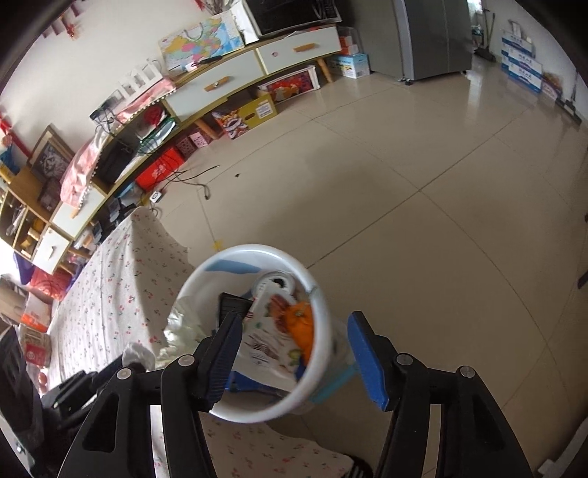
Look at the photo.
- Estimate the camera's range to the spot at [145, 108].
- Approximately 0.665 meters
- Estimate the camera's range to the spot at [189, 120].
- Approximately 0.836 meters
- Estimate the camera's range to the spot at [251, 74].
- Approximately 0.798 meters
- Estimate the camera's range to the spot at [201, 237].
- Approximately 0.716 meters
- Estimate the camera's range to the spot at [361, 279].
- Approximately 0.504 meters
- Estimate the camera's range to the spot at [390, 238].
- Approximately 0.526 meters
